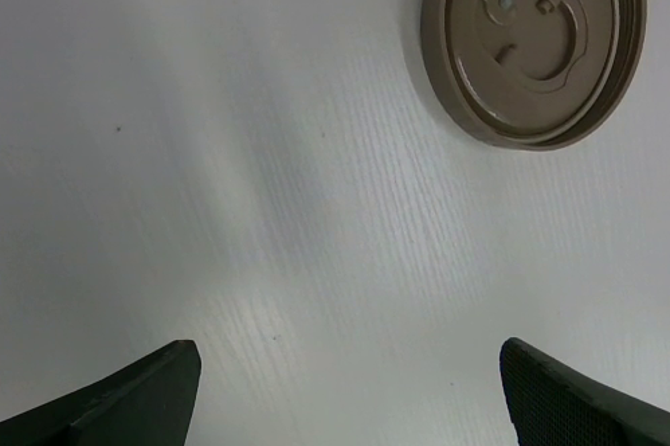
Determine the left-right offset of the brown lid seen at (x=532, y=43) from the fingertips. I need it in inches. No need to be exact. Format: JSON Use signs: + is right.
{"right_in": 4}
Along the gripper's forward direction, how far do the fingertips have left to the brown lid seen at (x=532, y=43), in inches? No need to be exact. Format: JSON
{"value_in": 7}
